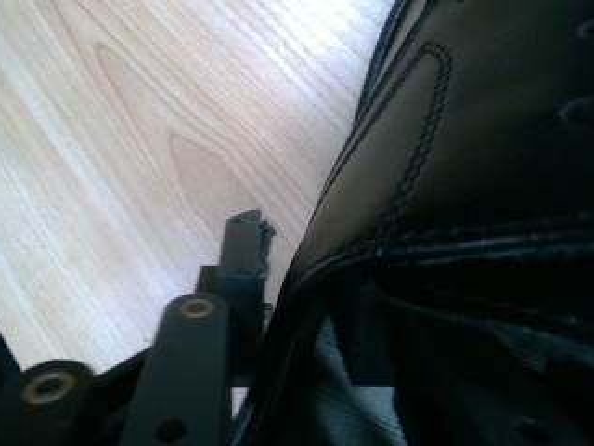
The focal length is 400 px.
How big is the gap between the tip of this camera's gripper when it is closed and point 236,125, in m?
0.07

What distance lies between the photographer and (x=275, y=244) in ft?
0.51

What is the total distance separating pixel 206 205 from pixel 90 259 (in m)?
0.06

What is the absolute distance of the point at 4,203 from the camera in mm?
184

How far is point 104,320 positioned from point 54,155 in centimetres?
8.0

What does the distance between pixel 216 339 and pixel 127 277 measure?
0.12 m

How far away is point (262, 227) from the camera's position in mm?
154

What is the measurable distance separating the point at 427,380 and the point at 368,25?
0.429 ft

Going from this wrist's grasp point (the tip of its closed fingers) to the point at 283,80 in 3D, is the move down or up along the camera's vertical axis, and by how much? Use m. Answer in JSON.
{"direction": "up", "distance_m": 0.062}

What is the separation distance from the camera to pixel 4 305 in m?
0.18

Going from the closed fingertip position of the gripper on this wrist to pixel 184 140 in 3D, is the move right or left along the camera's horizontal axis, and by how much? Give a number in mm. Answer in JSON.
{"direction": "left", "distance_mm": 46}

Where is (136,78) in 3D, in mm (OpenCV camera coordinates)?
(-70, -63, 171)

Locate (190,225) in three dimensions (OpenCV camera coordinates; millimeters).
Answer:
(-44, 1, 163)

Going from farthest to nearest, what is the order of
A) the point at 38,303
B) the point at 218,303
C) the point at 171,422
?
the point at 38,303, the point at 218,303, the point at 171,422

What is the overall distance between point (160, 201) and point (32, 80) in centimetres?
9.3

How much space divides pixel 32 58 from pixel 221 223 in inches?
5.06

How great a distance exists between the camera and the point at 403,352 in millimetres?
69

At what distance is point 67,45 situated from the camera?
0.588 feet

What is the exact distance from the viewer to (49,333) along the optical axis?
176 mm

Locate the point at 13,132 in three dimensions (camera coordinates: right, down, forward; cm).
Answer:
(-13.8, -4.4, 18.4)

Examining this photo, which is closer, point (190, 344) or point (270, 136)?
point (190, 344)

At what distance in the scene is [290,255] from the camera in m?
0.15

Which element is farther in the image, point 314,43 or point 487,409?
point 314,43

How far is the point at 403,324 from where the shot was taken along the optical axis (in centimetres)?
7.1

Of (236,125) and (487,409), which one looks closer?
(487,409)

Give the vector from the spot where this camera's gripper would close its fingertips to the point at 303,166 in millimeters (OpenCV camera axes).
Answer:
(3, -28, 41)

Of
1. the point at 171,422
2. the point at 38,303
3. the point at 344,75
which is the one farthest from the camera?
the point at 38,303
